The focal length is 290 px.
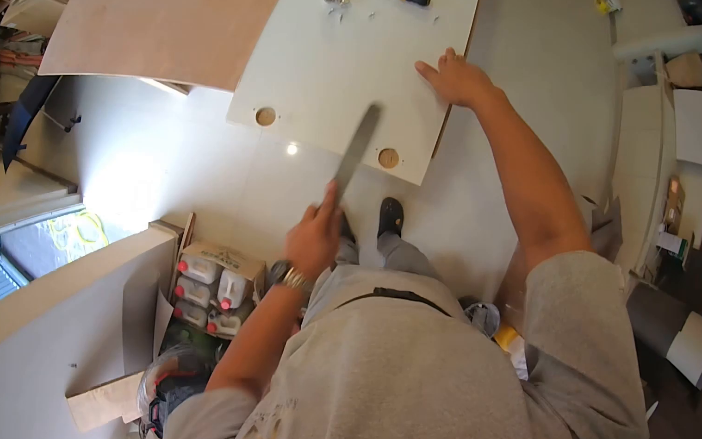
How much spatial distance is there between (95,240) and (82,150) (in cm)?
59.4

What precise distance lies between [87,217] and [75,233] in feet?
0.79

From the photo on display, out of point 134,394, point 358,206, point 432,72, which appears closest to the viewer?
point 432,72

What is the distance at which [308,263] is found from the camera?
17.06 inches

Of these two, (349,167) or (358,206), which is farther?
(358,206)

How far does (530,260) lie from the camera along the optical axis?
10.18 inches

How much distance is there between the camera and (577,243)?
0.21 metres

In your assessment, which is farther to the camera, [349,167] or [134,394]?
[134,394]

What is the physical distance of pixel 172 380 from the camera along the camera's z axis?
0.84 meters

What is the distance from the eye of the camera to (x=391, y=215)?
1.23 m

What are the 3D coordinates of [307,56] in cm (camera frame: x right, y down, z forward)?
(-7.0, -28.3, 43.2)

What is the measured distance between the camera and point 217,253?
1.13 m

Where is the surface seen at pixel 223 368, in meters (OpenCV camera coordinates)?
(-0.178, 0.207, 0.331)

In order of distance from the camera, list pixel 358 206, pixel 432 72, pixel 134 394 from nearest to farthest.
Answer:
pixel 432 72 → pixel 134 394 → pixel 358 206

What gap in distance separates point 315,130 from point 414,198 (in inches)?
35.71

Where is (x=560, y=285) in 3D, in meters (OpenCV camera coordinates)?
(0.188, 0.053, 0.199)

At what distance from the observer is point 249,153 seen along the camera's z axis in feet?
3.83

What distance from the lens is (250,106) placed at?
43.8 cm

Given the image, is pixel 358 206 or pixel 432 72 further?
pixel 358 206

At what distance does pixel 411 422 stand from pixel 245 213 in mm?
1177

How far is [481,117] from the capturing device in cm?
32.9

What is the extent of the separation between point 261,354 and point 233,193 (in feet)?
3.25

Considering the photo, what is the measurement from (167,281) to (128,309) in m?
0.29
